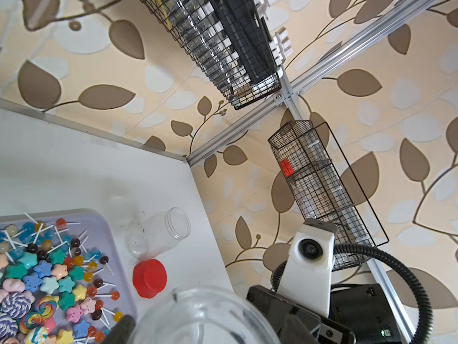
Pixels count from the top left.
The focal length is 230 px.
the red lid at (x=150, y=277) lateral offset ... 12 centimetres left
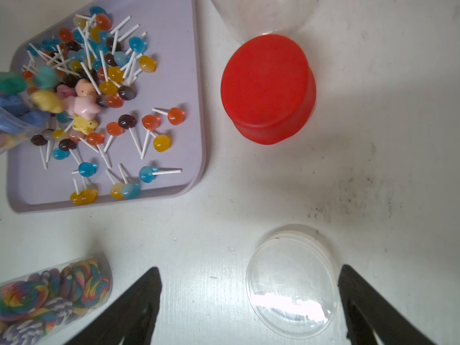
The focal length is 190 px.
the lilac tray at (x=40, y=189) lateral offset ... 26 centimetres left
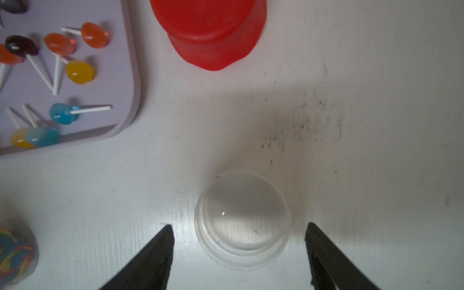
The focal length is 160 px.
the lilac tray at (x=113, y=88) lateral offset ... 10 centimetres left
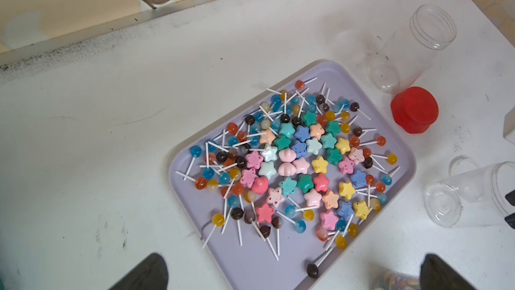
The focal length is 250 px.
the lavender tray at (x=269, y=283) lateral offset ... 3 centimetres left
